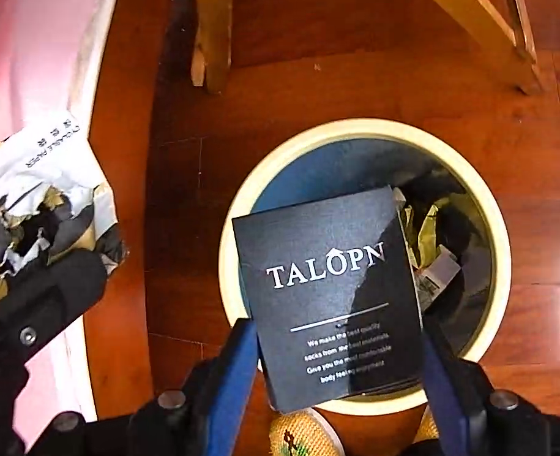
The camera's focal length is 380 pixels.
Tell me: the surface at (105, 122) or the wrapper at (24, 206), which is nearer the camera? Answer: The wrapper at (24, 206).
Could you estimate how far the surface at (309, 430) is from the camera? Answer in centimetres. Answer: 50 cm.
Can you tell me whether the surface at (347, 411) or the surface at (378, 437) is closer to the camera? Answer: The surface at (347, 411).
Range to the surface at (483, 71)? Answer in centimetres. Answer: 46 cm.
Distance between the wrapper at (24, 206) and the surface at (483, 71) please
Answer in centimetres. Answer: 60 cm.
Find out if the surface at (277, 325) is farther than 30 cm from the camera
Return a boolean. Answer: False
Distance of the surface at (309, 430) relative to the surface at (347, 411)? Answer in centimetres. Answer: 27 cm.
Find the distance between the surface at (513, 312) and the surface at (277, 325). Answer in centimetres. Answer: 46 cm.
